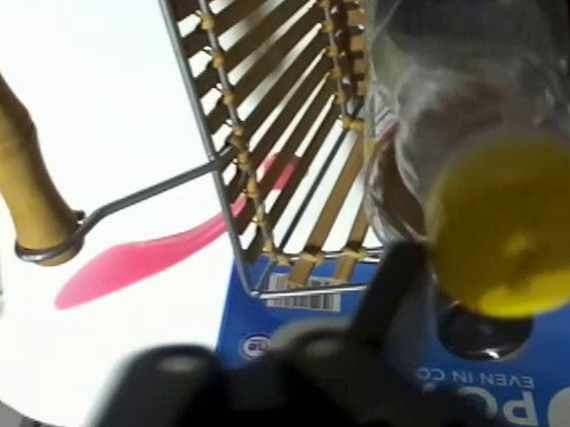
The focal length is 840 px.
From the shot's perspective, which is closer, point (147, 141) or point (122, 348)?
point (147, 141)

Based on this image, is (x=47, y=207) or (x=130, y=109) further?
(x=130, y=109)

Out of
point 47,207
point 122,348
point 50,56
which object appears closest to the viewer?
point 47,207

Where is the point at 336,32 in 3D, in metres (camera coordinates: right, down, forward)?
(0.025, -0.086, 0.395)

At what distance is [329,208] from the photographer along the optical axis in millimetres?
399

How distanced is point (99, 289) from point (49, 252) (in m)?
0.21

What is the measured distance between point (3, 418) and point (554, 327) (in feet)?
4.36

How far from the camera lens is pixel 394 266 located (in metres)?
0.15

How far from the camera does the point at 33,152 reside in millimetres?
293

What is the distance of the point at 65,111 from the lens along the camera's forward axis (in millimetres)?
466

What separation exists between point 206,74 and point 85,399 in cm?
33.0

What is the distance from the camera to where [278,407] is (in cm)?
11.5

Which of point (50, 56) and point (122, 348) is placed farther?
point (122, 348)

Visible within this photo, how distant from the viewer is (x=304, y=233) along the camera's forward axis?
0.41 metres

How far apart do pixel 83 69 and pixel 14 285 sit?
15.8cm

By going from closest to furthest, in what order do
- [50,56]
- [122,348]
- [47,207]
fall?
[47,207], [50,56], [122,348]

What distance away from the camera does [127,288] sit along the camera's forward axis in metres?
0.52

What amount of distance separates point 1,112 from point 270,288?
0.15 meters

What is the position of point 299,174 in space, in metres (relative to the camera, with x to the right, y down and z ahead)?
(0.008, -0.019, 0.398)

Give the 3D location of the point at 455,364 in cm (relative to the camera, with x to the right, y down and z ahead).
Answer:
(8.9, 8.0, 43.5)

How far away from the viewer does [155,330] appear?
0.53 metres

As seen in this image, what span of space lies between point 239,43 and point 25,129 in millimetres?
91

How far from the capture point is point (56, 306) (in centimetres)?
53.7
